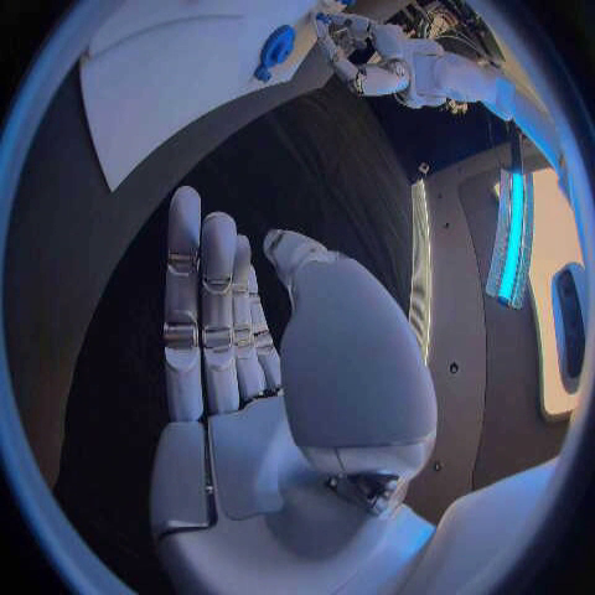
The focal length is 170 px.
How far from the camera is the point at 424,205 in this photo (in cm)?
200.0

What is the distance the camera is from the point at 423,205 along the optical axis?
2.020 metres

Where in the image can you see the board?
(186, 76)
